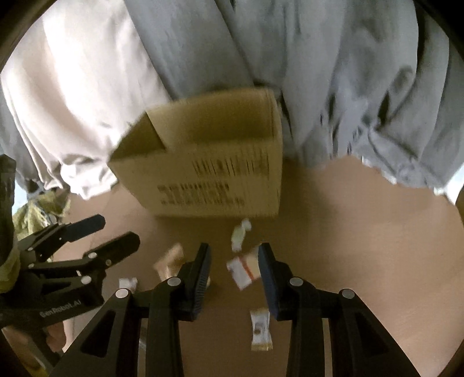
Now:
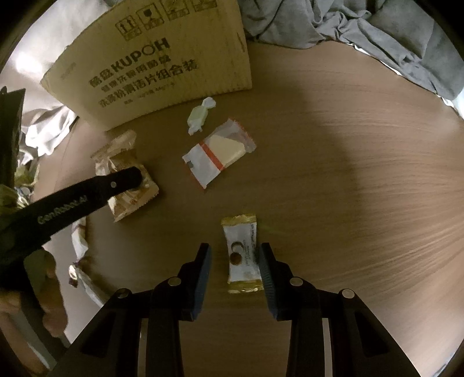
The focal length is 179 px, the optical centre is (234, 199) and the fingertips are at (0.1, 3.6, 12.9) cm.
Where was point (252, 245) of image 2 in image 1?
[266, 324]
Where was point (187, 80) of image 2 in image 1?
[235, 208]
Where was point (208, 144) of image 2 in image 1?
[245, 260]
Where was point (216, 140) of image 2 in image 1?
[251, 258]
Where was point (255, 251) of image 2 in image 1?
[268, 329]
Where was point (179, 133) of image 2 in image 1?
[224, 245]
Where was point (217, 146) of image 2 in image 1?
[252, 263]
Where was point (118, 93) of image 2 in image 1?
[179, 201]
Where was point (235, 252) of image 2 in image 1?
[256, 328]
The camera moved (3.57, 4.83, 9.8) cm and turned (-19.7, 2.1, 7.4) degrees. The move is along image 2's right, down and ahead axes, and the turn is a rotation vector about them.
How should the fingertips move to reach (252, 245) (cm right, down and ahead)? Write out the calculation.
Same point in image 1: (266, 324)
Lens distortion: too large to triangulate
Depth by eye ≈ 12.3 cm
Right of the camera ≈ 1.3 cm
Down from the camera ≈ 3.3 cm
Offset = (right, down, depth) - fingertips = (1.3, 3.3, 12.3) - (0.1, 3.6, 12.9) = (1.2, -0.3, -0.6) cm
Between the fingers? yes
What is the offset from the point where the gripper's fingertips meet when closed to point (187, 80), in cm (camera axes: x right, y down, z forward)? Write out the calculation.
Same point in image 1: (235, 208)
Lens distortion: too large to triangulate
Depth by eye ≈ 15.0 cm
Right of the camera ≈ -4.8 cm
Down from the camera ≈ -12.3 cm
Offset = (right, down, depth) - fingertips = (-4.8, -12.3, 15.0) - (0.1, 3.6, 12.9) = (-4.9, -15.9, 2.1) cm
Between the fingers? no
